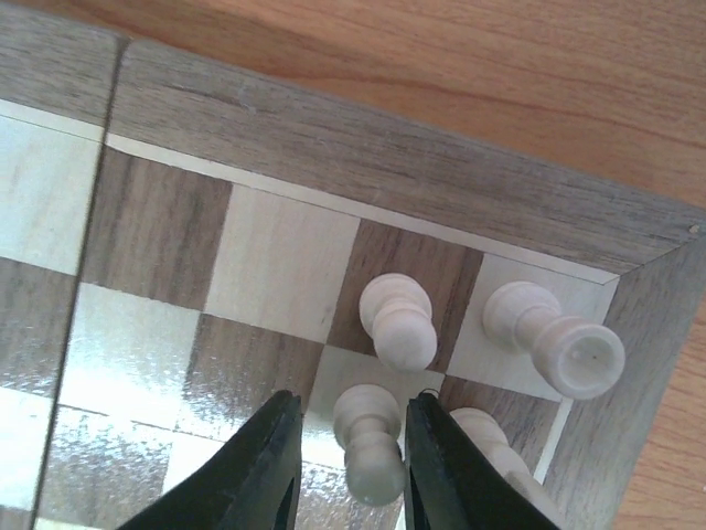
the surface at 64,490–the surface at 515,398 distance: 0.113 m
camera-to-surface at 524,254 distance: 0.100 m
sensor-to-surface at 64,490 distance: 0.105 m
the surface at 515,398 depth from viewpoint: 0.105 m
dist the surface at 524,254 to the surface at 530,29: 0.064 m
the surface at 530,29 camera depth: 0.116 m
